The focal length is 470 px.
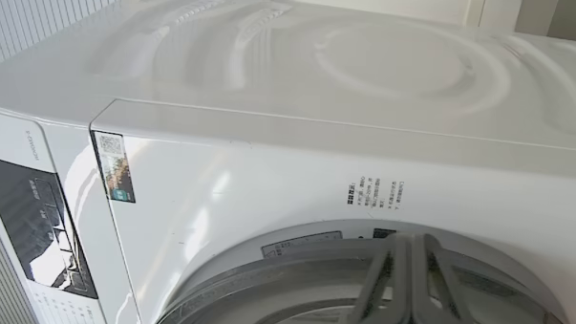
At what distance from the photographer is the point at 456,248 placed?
1.256 feet

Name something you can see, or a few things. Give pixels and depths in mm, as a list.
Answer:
- black control panel [34,225]: 488 mm

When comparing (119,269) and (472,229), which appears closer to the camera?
(472,229)

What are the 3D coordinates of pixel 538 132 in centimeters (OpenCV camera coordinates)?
(23.9, -2.9, 41.5)

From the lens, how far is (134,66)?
520 mm

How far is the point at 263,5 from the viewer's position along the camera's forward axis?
0.722 meters

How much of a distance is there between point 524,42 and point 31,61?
61.4 centimetres

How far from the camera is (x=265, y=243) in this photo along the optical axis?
0.430 metres

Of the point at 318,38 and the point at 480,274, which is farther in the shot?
the point at 318,38

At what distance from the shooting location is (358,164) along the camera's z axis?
1.255ft

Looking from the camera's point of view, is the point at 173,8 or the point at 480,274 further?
the point at 173,8

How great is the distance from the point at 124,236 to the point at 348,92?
24.9 centimetres

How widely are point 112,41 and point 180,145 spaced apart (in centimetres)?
23.2

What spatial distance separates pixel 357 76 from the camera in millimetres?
515

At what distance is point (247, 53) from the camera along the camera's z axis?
1.845ft

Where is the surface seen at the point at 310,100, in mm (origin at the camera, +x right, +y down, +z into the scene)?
(23, -59, 461)

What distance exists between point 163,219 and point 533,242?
0.332 meters

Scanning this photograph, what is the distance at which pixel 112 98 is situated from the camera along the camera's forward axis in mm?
454
